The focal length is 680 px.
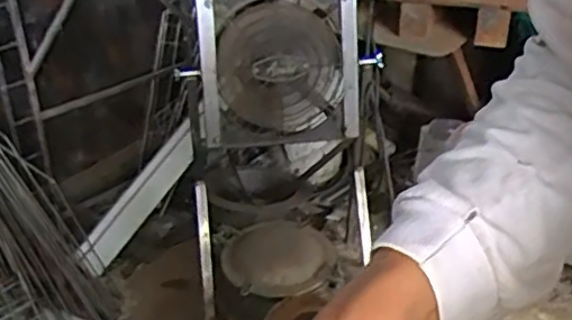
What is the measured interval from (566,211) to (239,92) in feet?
3.402

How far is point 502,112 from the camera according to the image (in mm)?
358

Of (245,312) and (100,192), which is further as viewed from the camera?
(100,192)

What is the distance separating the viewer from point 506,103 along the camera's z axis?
1.183 feet

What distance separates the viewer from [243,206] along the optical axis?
63.74 inches

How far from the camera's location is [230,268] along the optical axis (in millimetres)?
1360

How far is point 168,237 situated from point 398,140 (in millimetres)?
747

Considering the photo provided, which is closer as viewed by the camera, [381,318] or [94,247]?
[381,318]

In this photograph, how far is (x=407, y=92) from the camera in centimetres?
196.8

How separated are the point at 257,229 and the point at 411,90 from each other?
0.746 m

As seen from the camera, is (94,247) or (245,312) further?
(94,247)

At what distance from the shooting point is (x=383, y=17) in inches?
52.53

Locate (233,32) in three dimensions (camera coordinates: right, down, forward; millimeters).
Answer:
(-96, -233, 1244)

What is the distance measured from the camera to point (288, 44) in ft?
4.113

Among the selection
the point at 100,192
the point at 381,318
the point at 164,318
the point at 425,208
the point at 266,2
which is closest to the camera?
the point at 381,318

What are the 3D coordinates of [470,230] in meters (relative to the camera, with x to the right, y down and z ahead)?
(0.086, 0.033, 0.315)

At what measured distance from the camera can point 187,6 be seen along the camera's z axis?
173.6cm

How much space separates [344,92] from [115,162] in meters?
0.687

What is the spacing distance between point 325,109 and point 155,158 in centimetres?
59.2

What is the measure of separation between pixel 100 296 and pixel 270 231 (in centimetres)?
38.0

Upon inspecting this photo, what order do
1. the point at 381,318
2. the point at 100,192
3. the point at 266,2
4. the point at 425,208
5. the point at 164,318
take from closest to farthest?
the point at 381,318
the point at 425,208
the point at 266,2
the point at 164,318
the point at 100,192

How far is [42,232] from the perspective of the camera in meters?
1.322

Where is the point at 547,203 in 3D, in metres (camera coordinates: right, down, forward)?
(0.128, 0.022, 0.330)
